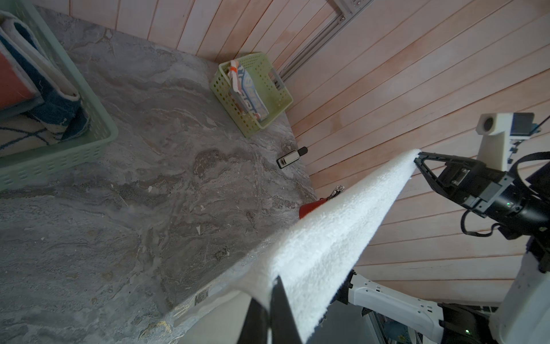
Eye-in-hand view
### Length of the straight line joining the point at [489, 196] and the point at [474, 49], in metres? Answer in a sentence.
I get 0.524 m.

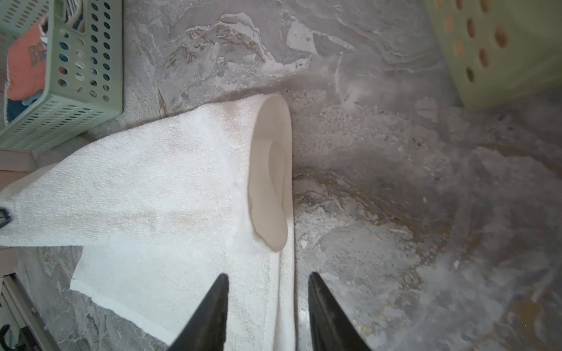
### Length of the straight line joining the point at [125, 326] and the point at [231, 81], in metres? Answer in a sentence.
I get 0.326 m.

